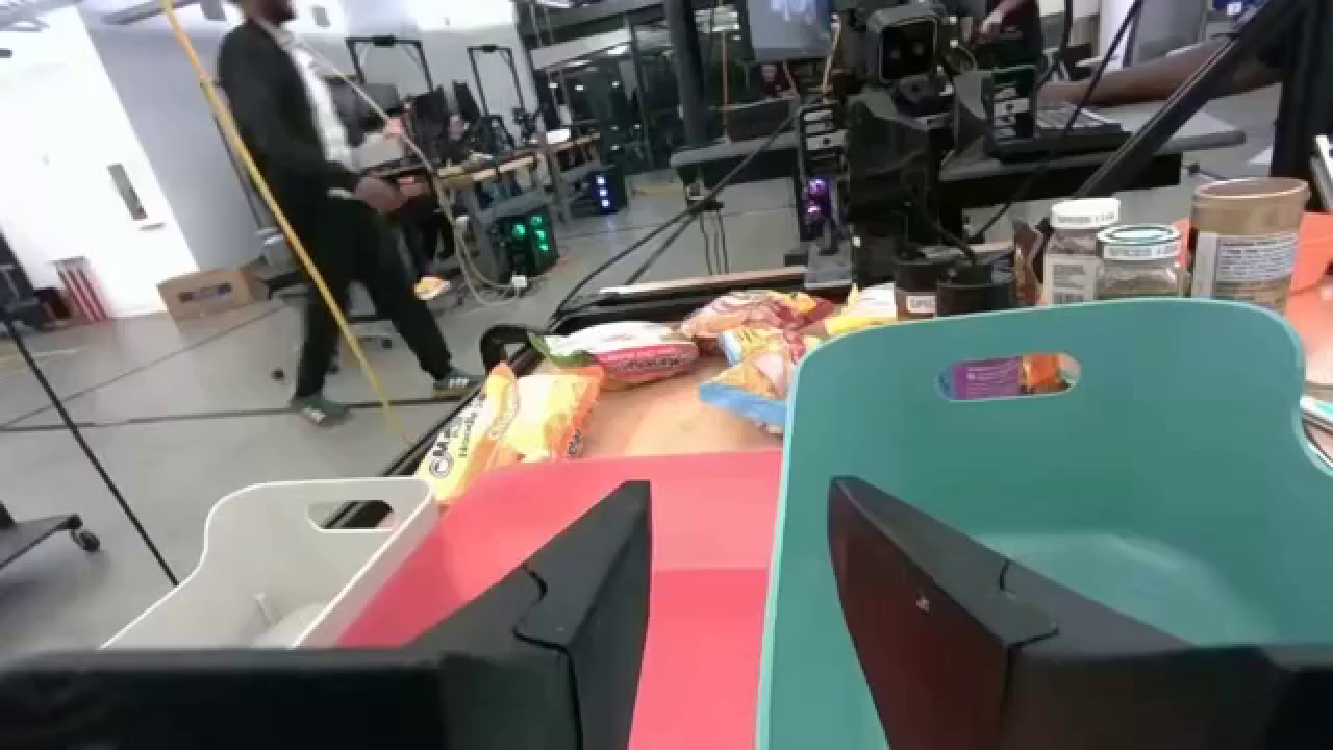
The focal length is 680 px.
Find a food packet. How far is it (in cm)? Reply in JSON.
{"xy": [640, 353], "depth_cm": 60.4}
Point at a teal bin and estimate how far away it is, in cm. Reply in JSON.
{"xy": [1140, 480], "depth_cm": 30.2}
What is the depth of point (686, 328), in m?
0.66
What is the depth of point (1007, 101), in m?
0.57
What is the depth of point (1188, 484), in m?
0.29
